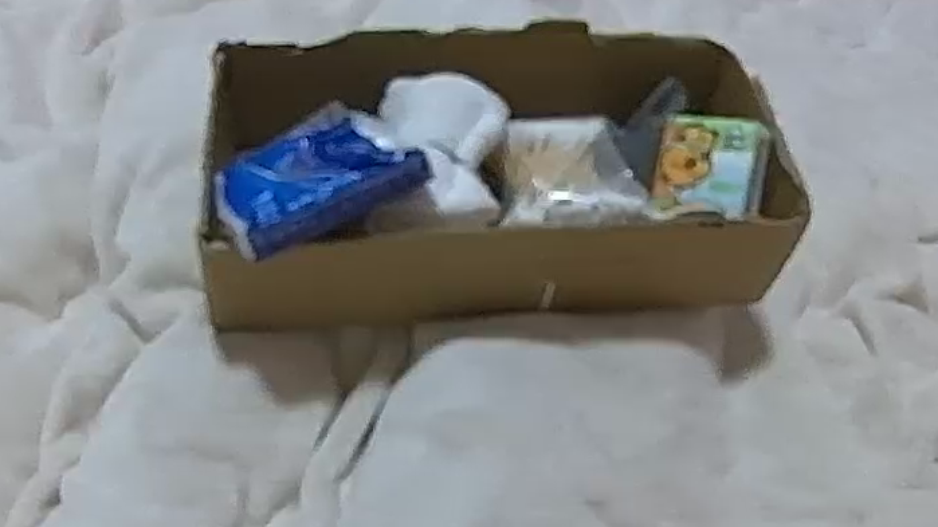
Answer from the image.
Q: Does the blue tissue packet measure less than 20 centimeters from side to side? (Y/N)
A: Y
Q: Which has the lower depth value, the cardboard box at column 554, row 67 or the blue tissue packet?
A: The blue tissue packet
